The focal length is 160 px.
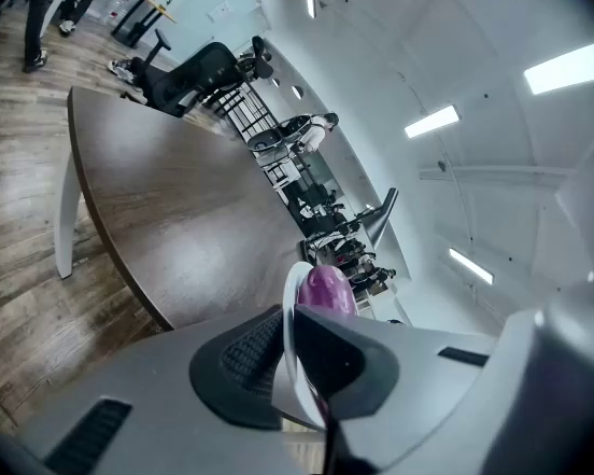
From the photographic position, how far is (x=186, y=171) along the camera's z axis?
0.271 metres

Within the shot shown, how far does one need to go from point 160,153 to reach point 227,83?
52.91 inches

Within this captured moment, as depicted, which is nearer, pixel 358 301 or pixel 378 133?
pixel 378 133

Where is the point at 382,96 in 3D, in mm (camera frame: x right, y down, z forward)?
(1965, -3091, 2665)

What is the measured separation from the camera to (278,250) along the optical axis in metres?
0.512

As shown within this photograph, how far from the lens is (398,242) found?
14.053 feet

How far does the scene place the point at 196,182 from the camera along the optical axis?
28.8cm

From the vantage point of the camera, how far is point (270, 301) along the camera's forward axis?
33.7 centimetres

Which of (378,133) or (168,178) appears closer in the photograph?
(168,178)

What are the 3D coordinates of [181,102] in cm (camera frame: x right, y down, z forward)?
(-86.3, -100.8, 82.0)

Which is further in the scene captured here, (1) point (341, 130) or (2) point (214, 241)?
(1) point (341, 130)

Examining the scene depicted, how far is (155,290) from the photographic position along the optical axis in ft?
0.454

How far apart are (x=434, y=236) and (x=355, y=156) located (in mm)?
3241

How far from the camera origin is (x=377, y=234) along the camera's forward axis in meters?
0.643

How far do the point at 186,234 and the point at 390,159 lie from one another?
456.2cm

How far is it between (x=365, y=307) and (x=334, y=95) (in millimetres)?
5839

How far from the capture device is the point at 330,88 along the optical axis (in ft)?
10.105
